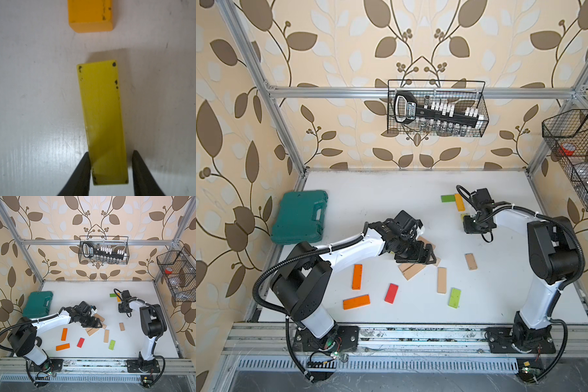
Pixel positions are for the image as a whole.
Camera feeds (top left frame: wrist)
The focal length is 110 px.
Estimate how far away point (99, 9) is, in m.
0.069
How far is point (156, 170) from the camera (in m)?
0.100
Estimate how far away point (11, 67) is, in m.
0.092
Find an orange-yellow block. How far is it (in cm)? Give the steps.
Location: (91, 15)
Edges: (68, 16), (112, 15)
Size in pixels = √((112 − 68)² + (16 − 15)²) = 44 px
True size ≈ 2.8 cm
Distance = focal length × true size / size in pixels = 110 × 2.8 / 44 = 7.0 cm
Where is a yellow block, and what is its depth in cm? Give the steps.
Location: (101, 110)
Edges: (85, 125), (122, 121)
Size in pixels = √((122 − 85)² + (125 − 121)²) = 37 px
True size ≈ 2.6 cm
Distance = focal length × true size / size in pixels = 110 × 2.6 / 37 = 7.7 cm
